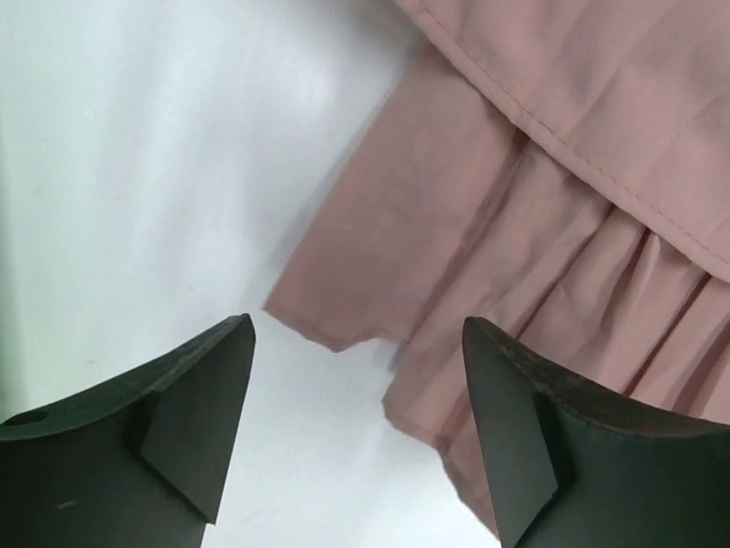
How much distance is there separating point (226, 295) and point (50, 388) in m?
0.093

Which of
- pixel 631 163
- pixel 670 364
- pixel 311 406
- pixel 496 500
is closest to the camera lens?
pixel 496 500

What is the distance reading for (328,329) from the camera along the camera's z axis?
17.6 centimetres

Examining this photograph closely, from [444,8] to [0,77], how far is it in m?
0.149

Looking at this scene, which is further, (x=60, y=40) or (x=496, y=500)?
(x=60, y=40)

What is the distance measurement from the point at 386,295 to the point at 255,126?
74 mm

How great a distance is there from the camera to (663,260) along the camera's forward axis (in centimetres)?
14.2

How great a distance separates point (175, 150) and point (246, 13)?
5.2cm

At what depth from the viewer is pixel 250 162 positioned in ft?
0.563

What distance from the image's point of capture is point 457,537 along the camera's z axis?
23.2 cm

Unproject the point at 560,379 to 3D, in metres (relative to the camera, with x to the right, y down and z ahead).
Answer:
(0.037, 0.020, 0.091)

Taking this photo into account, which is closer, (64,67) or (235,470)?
(64,67)

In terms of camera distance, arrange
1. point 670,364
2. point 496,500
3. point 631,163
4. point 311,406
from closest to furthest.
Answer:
1. point 496,500
2. point 631,163
3. point 670,364
4. point 311,406

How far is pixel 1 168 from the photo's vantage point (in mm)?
176

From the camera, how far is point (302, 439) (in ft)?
0.702

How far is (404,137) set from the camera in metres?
0.154

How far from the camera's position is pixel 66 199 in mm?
180

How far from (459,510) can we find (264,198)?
16.7 centimetres

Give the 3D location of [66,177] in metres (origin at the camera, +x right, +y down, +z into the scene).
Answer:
(-0.108, -0.035, 0.177)

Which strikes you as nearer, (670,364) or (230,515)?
(670,364)

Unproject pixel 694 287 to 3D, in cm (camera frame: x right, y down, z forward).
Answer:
(10.2, 0.4, 14.7)

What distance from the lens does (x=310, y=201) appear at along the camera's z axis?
0.575 ft

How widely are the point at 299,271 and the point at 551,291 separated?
8.5 centimetres
